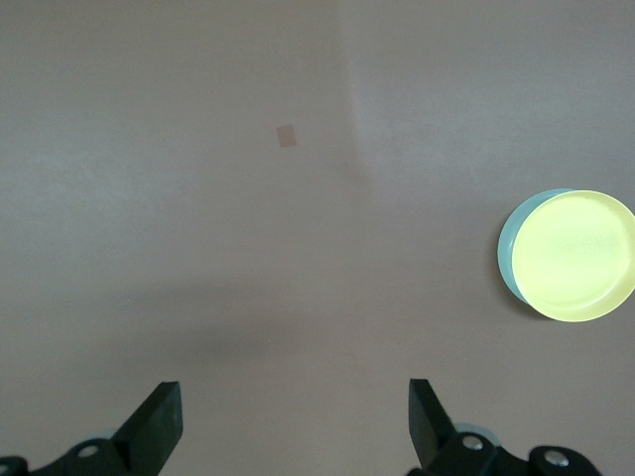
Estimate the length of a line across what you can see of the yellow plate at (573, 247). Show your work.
Real size ≈ 18.6 cm
Edge pixels: (573, 190), (573, 321)
Size in the image = 321 - 190 = 131 px
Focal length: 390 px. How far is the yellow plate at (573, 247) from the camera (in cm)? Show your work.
Distance from the camera = focal length * real size / size in the image = 390 * 18.6 / 131 = 55.4 cm
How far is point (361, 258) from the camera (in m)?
0.564
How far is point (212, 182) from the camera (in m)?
0.556
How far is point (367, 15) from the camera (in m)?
0.527
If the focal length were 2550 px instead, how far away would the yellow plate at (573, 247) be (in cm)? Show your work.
Distance from the camera = focal length * real size / size in the image = 2550 * 18.6 / 131 = 362.1 cm
